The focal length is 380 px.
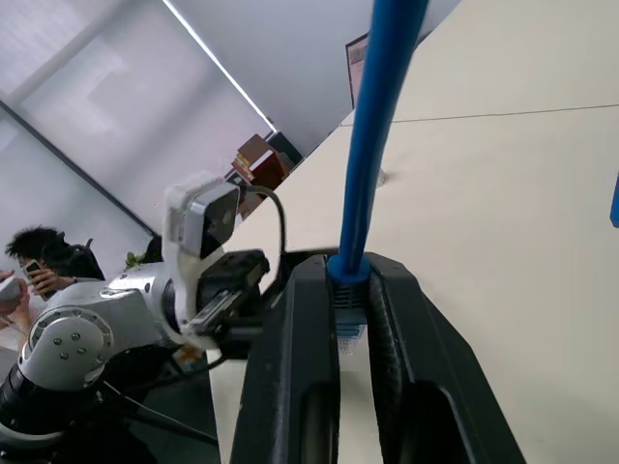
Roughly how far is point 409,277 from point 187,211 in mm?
157

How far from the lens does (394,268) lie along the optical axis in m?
0.084

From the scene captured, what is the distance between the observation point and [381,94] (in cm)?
6.0

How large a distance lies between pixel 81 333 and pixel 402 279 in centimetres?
25.4

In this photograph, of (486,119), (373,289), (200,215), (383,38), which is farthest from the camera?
(486,119)

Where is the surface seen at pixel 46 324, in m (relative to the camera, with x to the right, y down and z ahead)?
(-0.175, 0.062, 0.257)

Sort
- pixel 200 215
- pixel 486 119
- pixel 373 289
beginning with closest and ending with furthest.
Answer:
pixel 373 289 < pixel 200 215 < pixel 486 119

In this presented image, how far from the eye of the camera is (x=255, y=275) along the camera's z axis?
26.0 cm

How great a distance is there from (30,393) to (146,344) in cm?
8.4

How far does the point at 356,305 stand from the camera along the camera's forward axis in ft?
0.296

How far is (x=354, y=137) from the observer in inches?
2.60

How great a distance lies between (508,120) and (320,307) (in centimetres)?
37.9

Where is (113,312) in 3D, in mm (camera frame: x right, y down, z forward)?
(-131, 54, 262)

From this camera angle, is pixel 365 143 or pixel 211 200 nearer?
pixel 365 143

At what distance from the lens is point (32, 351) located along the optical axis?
25.7cm

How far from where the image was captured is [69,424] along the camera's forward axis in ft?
0.931

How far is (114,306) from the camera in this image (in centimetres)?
26.1

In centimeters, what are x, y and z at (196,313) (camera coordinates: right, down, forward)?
(-6.8, 5.1, 24.3)

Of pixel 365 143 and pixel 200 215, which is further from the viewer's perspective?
pixel 200 215

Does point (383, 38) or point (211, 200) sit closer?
point (383, 38)

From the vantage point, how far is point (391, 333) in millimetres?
67

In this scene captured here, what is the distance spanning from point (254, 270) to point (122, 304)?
94 mm
